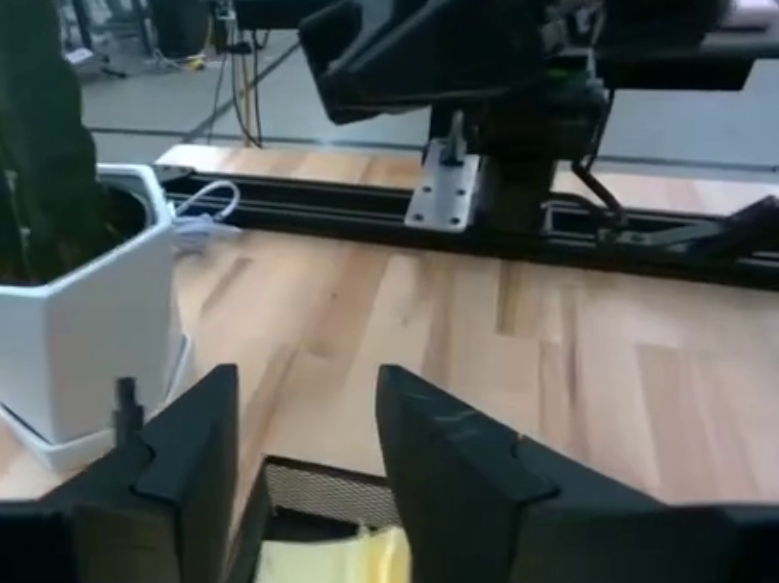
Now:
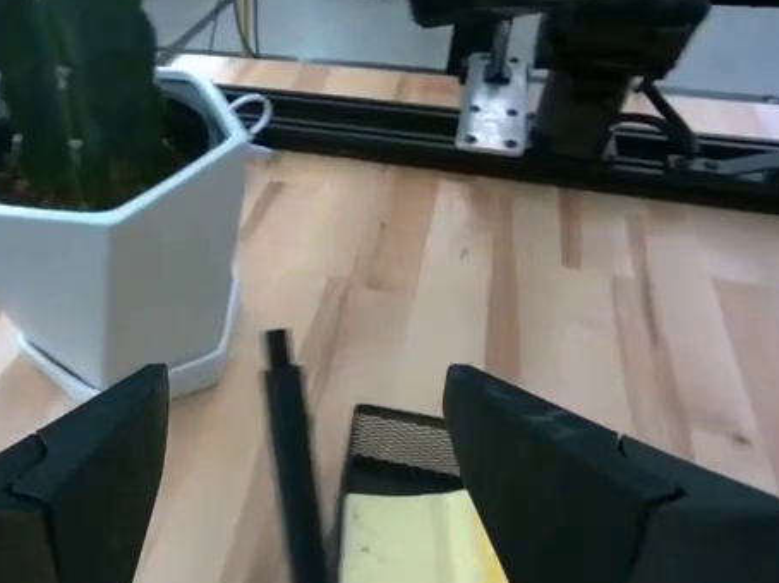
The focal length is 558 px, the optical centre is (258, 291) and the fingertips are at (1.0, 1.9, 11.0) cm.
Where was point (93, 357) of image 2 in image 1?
[45, 415]
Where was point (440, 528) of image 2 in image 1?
[340, 572]
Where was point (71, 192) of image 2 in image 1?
[24, 271]
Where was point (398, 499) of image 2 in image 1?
[309, 547]
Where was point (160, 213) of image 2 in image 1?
[91, 287]
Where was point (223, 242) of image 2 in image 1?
[157, 312]
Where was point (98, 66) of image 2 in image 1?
[46, 169]
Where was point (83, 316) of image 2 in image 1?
[32, 377]
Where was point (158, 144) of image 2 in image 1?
[102, 230]
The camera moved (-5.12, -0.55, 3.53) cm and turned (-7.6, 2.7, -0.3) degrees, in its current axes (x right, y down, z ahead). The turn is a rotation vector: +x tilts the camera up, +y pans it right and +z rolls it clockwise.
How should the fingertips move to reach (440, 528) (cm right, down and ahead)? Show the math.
Match in image 1: (340, 572)
Lens distortion: small
With the camera's turn undone = (340, 572) rotated by (7.6, -2.7, 0.3) degrees = (308, 484)
Shift in x = 308 - 440 = -132 px
Pixels from centre = 308 - 258 = 50 px
Depth = (focal length * move right - pixels from centre * move ahead) / shift = (558 * (-5.12) - 50 * 3.53) / (-132) = (-2856.96 - 176.5) / (-132) = -3033.46 / (-132) = 23.0 cm
Right of the camera = (x - centre x) * depth / focal length = (440 - 258) * 23.0 / 558 = 7.5 cm
Down from the camera = (y - centre y) * depth / focal length = (528 - 291) * 23.0 / 558 = 9.8 cm
From the fingertips = (right, down, depth) - fingertips = (7.5, 9.8, 23.0) - (1.0, 1.9, 11.0) = (6.5, 7.9, 12.0) cm
Would closing now pinch that exact spot? no
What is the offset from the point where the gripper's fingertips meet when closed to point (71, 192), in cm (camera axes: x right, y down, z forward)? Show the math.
Match in image 1: (24, 271)
Lens distortion: small
With the camera's turn undone = (24, 271) rotated by (7.6, -2.7, 0.3) degrees = (-11, 193)
Shift in x = -11 - 71 = -82 px
Pixels from centre = -11 - 258 = -269 px
Depth = (focal length * move right - pixels from centre * move ahead) / shift = (558 * (-5.12) - (-269) * 3.53) / (-82) = (-2856.96 - (-949.57)) / (-82) = -1907.39 / (-82) = 23.3 cm
Right of the camera = (x - centre x) * depth / focal length = (71 - 258) * 23.3 / 558 = -7.8 cm
Down from the camera = (y - centre y) * depth / focal length = (192 - 291) * 23.3 / 558 = -4.1 cm
From the fingertips = (right, down, depth) - fingertips = (-7.8, -4.1, 23.3) - (1.0, 1.9, 11.0) = (-8.8, -6.0, 12.3) cm
Would closing now pinch that exact spot? no
